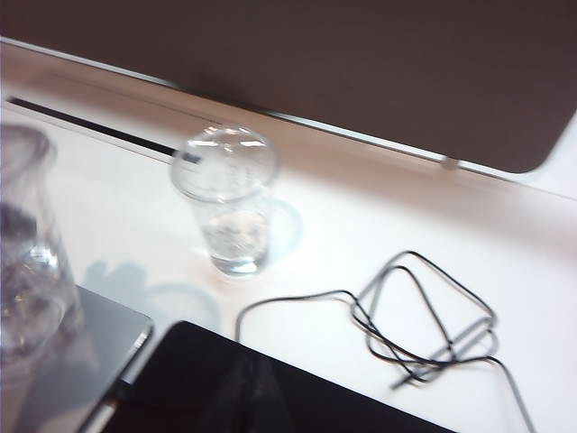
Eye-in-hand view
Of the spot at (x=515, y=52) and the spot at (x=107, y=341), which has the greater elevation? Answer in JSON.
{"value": "spot at (x=515, y=52)"}
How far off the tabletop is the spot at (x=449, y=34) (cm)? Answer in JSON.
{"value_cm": 18.9}
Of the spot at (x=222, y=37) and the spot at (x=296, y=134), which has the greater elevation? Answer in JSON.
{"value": "spot at (x=222, y=37)"}
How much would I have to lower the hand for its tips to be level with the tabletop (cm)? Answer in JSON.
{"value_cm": 29.1}
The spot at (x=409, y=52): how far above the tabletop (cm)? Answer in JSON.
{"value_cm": 16.0}
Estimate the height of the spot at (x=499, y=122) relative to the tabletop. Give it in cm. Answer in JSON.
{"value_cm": 9.8}
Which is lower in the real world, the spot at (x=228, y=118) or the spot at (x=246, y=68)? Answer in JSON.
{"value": "spot at (x=228, y=118)"}
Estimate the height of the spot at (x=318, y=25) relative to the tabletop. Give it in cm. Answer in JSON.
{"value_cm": 17.0}
